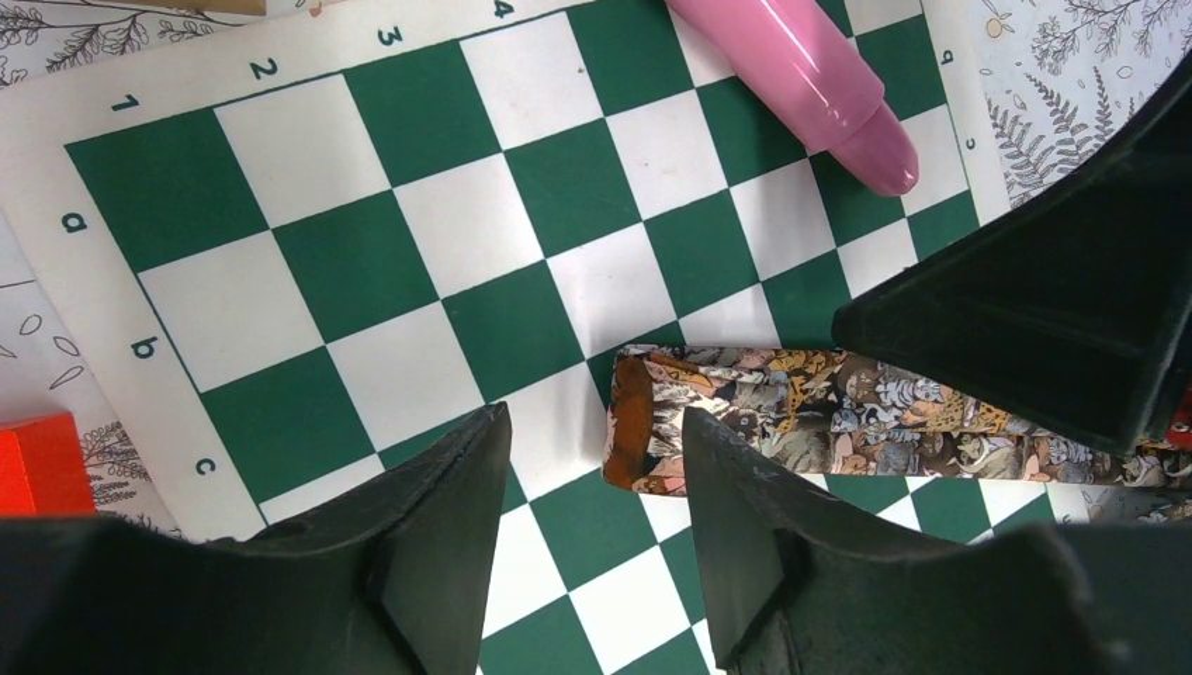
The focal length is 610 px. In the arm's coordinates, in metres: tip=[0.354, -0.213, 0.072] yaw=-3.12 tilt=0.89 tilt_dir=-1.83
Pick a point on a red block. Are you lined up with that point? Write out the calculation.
Red block: pixel (42, 474)
Spot straight below the gripper: (536, 394)
Gap right in the image: about -0.129 m
Gap up in the image: about -0.014 m
Image right, in the arm's axes = (cos(yaw), sin(yaw)) = (cos(-3.12), sin(-3.12)) = (-1.000, -0.022)
Image up, in the arm's axes = (-sin(yaw), cos(yaw)) = (0.022, -1.000)
Move = gap right * image right + gap up * image up = -0.129 * (-1.000, -0.022) + (-0.014) * (0.022, -1.000) = (0.129, 0.017) m
Goal = tip + move = (0.354, -0.213) + (0.129, 0.017) = (0.483, -0.196) m
Distance to move = sqrt(0.129^2 + 0.017^2) = 0.130 m
Lined up (within 0.02 m)? 0.130 >= 0.02, so no
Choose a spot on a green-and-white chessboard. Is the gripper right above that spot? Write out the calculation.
Green-and-white chessboard: pixel (361, 210)
Spot straight below the gripper: (536, 394)
Gap right in the image: about -0.055 m
Gap up in the image: about 0.058 m
Image right, in the arm's axes = (cos(yaw), sin(yaw)) = (cos(-3.12), sin(-3.12)) = (-1.000, -0.022)
Image up, in the arm's axes = (-sin(yaw), cos(yaw)) = (0.022, -1.000)
Move = gap right * image right + gap up * image up = -0.055 * (-1.000, -0.022) + 0.058 * (0.022, -1.000) = (0.056, -0.057) m
Goal = tip + move = (0.354, -0.213) + (0.056, -0.057) = (0.410, -0.270) m
Distance to move = sqrt(0.056^2 + (-0.057)^2) = 0.080 m
Lined up (within 0.02 m)? 0.080 >= 0.02, so no
